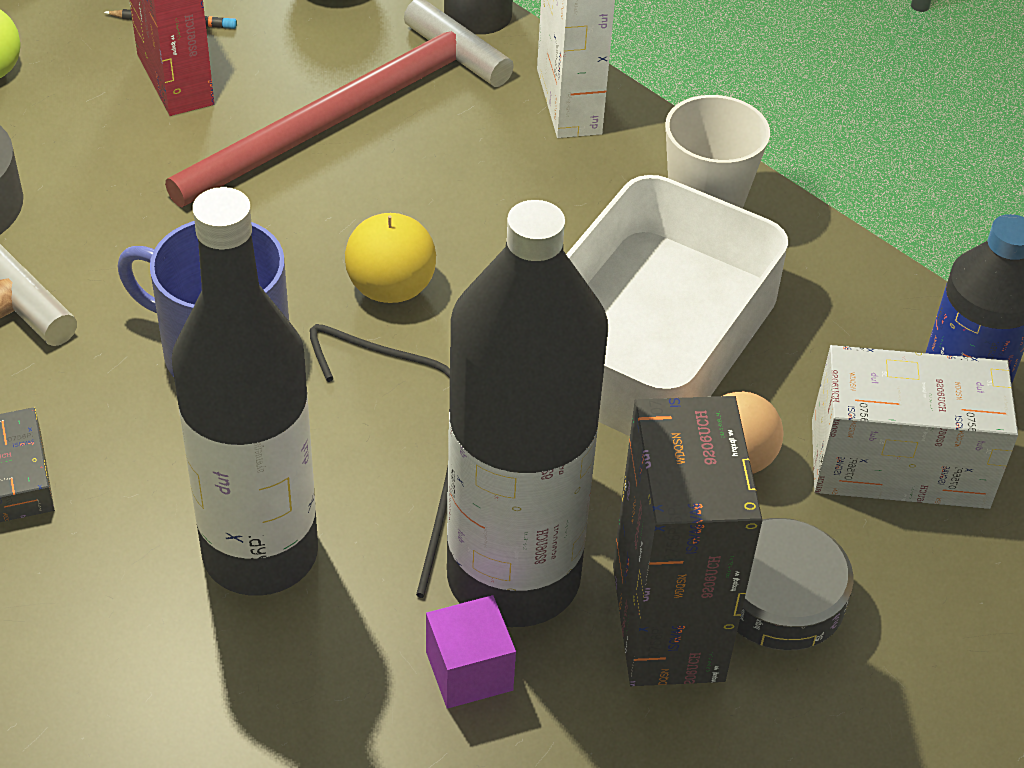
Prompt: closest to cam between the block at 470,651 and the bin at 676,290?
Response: Looks like the block.

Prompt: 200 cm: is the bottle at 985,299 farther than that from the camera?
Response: No.

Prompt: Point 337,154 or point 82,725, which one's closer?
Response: Point 82,725, I think.

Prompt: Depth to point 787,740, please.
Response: Depth: 108.7 cm.

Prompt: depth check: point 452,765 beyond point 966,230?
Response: No.

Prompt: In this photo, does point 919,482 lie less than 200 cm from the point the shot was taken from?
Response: Yes.

